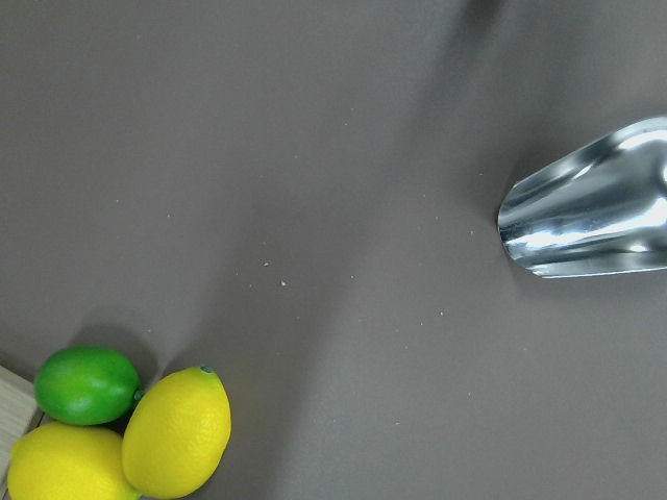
Pixel <512, 358> sits 348 mm from the camera.
Along the camera's viewing axis, pixel <571, 266> is 336 mm out.
The estimated depth of pixel <424, 192> from the camera is 352 mm.
Taking depth into account, pixel <138, 92> and pixel <512, 358> are 341 mm apart.
Measured in 3D, the distance from pixel <571, 266> to pixel <591, 103> is 119 mm.
Going straight from pixel <381, 110> to pixel <644, 56> covers 192 mm.
